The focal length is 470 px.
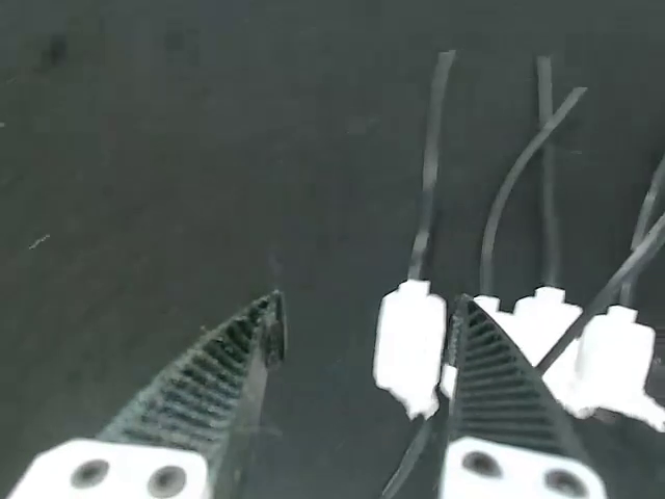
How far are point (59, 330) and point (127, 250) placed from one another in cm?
5.6

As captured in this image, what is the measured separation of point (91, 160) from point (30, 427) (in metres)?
0.149

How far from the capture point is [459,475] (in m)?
0.073

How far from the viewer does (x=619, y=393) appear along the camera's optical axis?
262mm

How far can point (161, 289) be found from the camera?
25.7cm

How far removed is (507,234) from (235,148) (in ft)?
0.523

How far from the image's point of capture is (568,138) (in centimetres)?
26.4

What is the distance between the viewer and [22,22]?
0.247m

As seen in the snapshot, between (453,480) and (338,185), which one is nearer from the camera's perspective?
(453,480)

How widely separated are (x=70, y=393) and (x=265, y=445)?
11.0 cm

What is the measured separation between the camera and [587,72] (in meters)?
0.262

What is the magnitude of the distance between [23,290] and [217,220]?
0.110 meters

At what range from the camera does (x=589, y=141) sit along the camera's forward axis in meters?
0.265

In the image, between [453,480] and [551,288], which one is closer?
[453,480]

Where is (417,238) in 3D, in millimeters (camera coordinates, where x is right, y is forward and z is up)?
(50, 262, 2)

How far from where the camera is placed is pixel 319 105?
0.256 metres

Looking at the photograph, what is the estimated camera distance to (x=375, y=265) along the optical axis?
0.858 ft

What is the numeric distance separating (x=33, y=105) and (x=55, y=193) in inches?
1.87

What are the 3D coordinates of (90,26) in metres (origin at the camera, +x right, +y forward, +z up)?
(-0.124, 0.249, 0.113)

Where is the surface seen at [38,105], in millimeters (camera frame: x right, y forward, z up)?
(-151, 249, 72)

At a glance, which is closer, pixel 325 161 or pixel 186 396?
pixel 186 396
